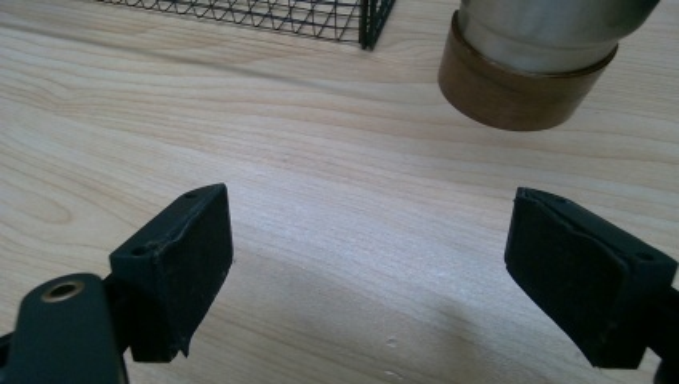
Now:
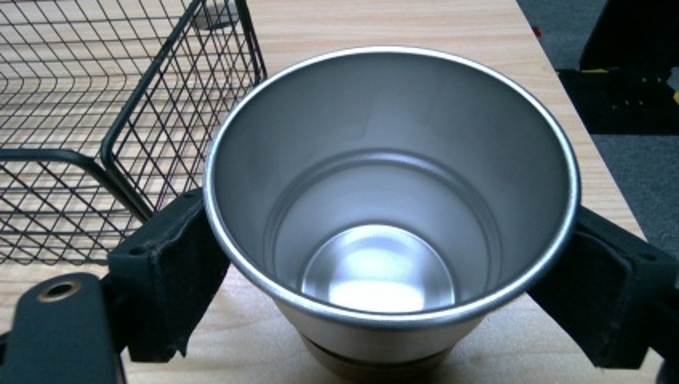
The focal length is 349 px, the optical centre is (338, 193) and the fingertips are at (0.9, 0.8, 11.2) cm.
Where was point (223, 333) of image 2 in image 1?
[382, 84]
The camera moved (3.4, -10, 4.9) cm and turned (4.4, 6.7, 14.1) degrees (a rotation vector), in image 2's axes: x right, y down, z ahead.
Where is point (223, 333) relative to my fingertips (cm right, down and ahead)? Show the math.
Match in image 1: (382, 84)
Lens distortion: small
With the camera's turn undone = (382, 84) rotated by (-4.4, -6.7, -14.1) degrees = (317, 111)
Shift in y = 111 - 333 = -222 px
Pixels from centre = 111 - 193 = -82 px
Depth = (focal length · move down - pixels from centre · move ahead) / shift = (349 · (-10) - (-82) · 4.9) / (-222) = (-3490 - (-401.8)) / (-222) = -3088.2 / (-222) = 13.9 cm
Right of the camera = (x - centre x) · depth / focal length = (223 - 338) · 13.9 / 349 = -4.6 cm
Down from the camera = (y - centre y) · depth / focal length = (333 - 193) · 13.9 / 349 = 5.6 cm
From the fingertips = (right, down, depth) - fingertips = (-4.6, 5.6, 13.9) - (0.9, 0.8, 11.2) = (-5.5, 4.8, 2.7) cm
Would closing now pinch that exact spot? no
